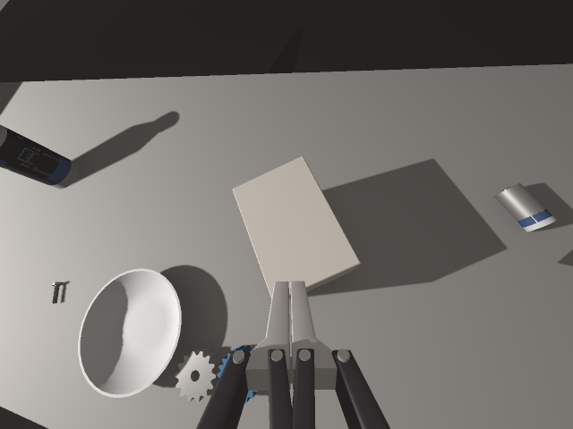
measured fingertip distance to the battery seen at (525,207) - 284 mm
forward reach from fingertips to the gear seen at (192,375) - 63 mm
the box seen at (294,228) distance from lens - 205 mm
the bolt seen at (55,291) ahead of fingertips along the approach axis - 162 mm
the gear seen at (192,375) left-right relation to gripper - left
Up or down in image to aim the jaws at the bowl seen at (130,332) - down
